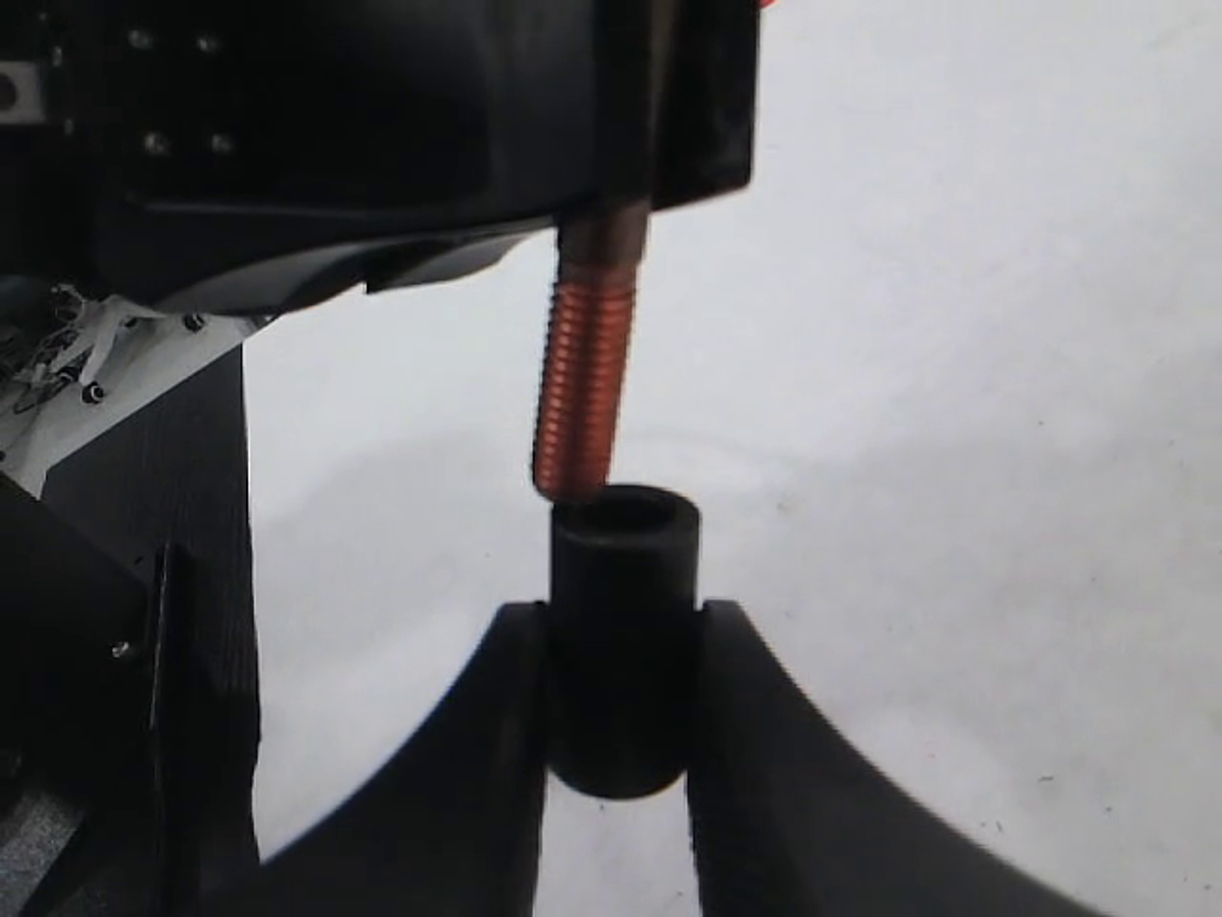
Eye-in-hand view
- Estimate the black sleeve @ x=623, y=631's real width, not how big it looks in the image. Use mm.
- roughly 17 mm
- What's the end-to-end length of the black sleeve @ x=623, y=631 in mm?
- roughly 36 mm
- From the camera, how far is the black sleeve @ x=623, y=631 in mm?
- roughly 102 mm
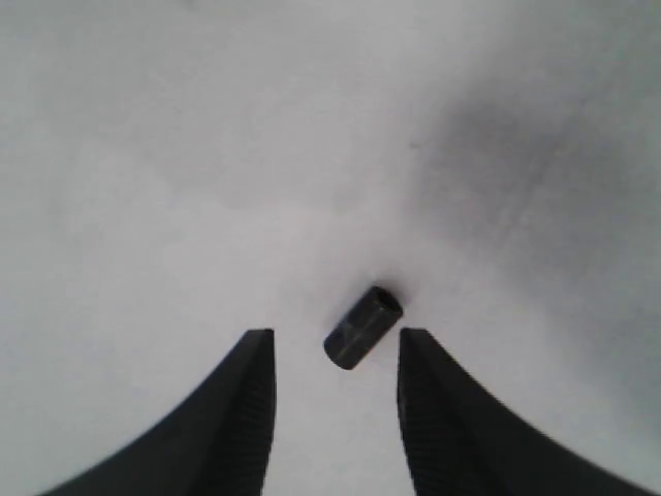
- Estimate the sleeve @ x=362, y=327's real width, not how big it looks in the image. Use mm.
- roughly 18 mm
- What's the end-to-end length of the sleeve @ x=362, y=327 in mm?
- roughly 39 mm
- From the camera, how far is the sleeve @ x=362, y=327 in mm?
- roughly 214 mm
